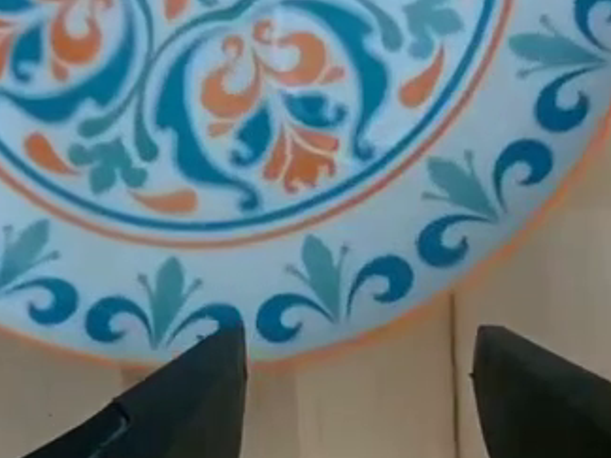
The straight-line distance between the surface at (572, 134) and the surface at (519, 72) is 0.019 meters.
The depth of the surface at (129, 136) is 0.149 meters.
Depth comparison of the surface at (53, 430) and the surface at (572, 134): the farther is the surface at (53, 430).
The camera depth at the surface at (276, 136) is 0.145 meters.
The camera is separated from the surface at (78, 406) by 0.153 meters.
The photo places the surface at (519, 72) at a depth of 0.136 meters.
